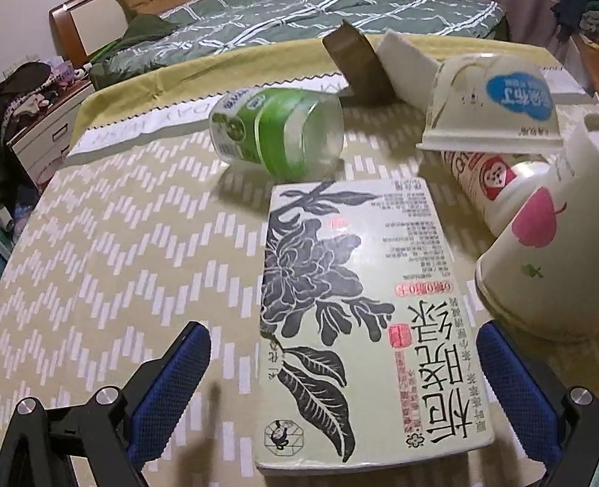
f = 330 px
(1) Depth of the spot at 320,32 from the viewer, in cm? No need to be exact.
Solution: 95 centimeters.
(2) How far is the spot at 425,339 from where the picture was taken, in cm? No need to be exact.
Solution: 10 centimeters.
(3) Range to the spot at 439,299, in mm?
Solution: 104 millimeters.
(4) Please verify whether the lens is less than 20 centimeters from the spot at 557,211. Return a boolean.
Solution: True
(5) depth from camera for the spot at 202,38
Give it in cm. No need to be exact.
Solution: 113 centimeters.
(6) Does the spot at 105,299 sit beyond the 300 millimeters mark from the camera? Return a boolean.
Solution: False
